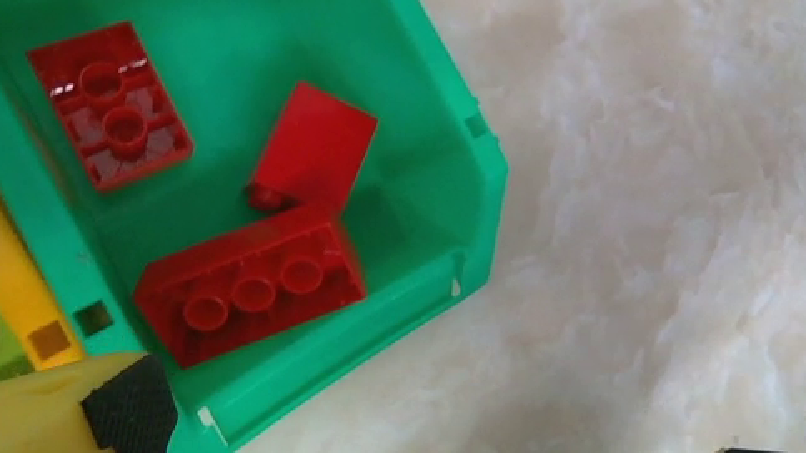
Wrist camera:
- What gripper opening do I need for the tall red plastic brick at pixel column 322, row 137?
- The physical width of the tall red plastic brick at pixel column 322, row 137 comes out to 3.2 cm.
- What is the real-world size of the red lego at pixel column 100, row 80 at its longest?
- A ruler laid along the red lego at pixel column 100, row 80 would read about 4.8 cm.
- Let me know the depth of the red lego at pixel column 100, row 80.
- The red lego at pixel column 100, row 80 has a depth from the camera of 21.0 cm.
